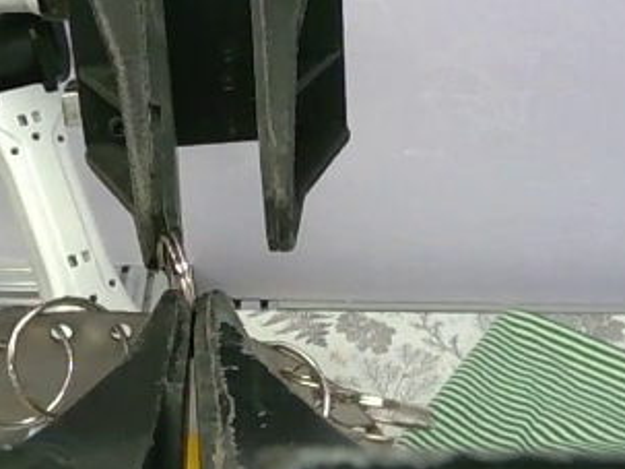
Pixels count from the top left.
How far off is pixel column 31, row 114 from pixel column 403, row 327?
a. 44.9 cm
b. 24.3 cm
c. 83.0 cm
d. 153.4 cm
a

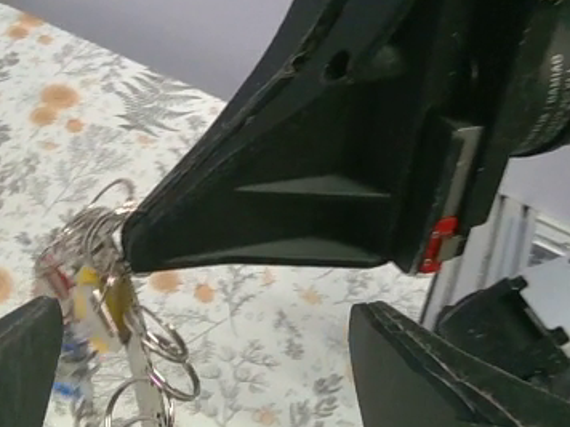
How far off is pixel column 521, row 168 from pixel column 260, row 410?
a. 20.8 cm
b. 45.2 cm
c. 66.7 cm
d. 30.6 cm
b

